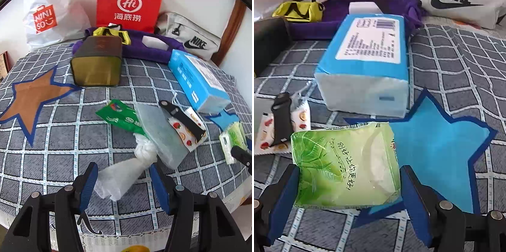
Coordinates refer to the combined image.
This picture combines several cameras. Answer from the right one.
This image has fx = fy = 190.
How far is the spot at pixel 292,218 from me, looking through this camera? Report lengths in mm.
131 mm
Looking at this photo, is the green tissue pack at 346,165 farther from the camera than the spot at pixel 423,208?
yep
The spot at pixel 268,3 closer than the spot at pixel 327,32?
nope
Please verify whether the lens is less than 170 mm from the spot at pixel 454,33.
nope
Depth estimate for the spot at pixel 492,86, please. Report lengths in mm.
233 mm
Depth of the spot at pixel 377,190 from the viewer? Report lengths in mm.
110 mm
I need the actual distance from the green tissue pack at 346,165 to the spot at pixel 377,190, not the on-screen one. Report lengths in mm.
25 mm
